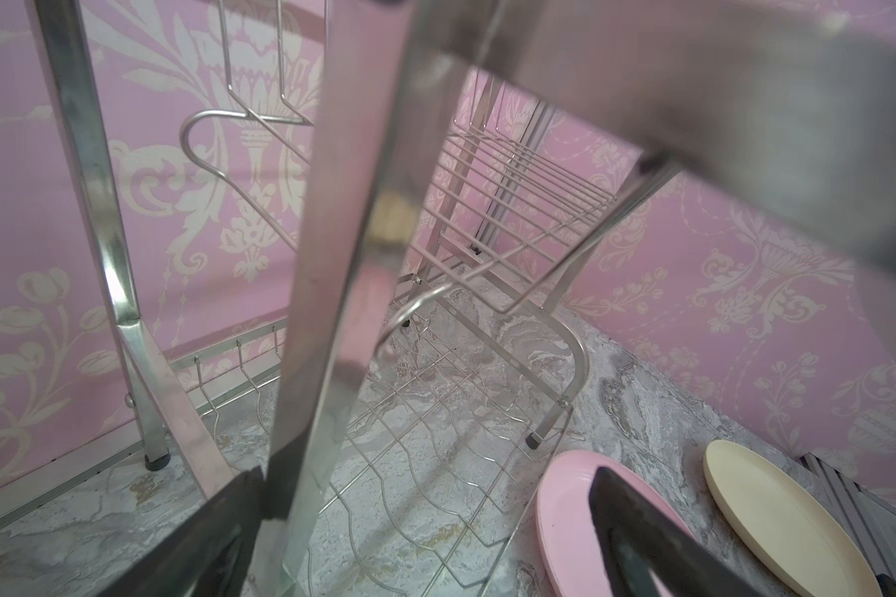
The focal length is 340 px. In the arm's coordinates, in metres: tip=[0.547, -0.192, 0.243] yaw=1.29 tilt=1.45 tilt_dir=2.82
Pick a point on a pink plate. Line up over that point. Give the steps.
Pink plate: pixel (565, 525)
Where the gripper would land: (423, 488)
Offset right in the picture: about 0.234 m
Offset up in the picture: about 0.115 m, ignoring height (the point only appears below the landing spot because of the viewpoint)
Picture right, in the arm's axes = (cos(yaw), sin(yaw)) = (cos(1.29), sin(1.29)) = (0.277, 0.961)
Picture up, in the arm's axes = (-sin(yaw), cos(yaw)) = (-0.961, 0.277)
Move = offset right * picture right + offset up * picture up = 0.234 * (0.277, 0.961) + 0.115 * (-0.961, 0.277) = (-0.046, 0.257) m
Target = tip + move = (0.547, -0.192) + (-0.046, 0.257) = (0.501, 0.065) m
Length of the move = sqrt((-0.046)^2 + 0.257^2) = 0.261 m
Lined up to begin with (within 0.02 m)? 0.261 >= 0.02, so no
